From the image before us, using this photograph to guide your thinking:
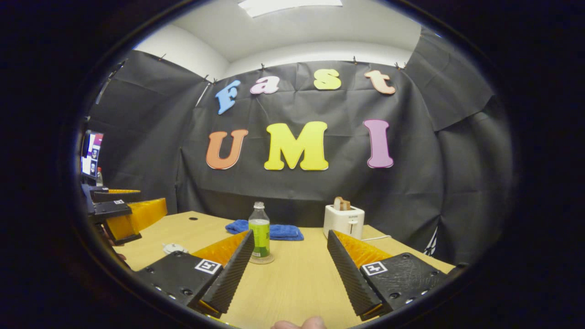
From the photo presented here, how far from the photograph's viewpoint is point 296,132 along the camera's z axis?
32.97 inches

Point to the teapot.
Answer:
(174, 248)

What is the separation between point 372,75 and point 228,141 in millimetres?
1293

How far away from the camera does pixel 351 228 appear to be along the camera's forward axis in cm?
45.3

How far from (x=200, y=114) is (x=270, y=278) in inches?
57.57

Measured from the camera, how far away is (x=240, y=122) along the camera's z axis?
0.967 meters

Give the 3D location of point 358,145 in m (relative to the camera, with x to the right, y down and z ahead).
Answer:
(0.340, -0.137, 0.709)

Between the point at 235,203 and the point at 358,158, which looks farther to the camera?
the point at 235,203

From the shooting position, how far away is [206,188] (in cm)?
86.5

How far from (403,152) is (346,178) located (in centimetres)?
36.9

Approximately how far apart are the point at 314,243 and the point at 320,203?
24.9 cm

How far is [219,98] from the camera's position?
1.126 meters

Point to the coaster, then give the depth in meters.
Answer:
(262, 260), 0.346 meters

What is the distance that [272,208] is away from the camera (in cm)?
76.0

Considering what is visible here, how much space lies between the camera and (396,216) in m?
0.593

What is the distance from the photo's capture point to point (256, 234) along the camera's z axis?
351mm

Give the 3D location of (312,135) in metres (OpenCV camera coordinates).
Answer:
(0.106, -0.209, 0.805)

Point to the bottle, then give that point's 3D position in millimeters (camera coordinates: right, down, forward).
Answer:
(259,232), at (-92, 195, 353)

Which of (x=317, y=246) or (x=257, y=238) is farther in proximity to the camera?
(x=317, y=246)
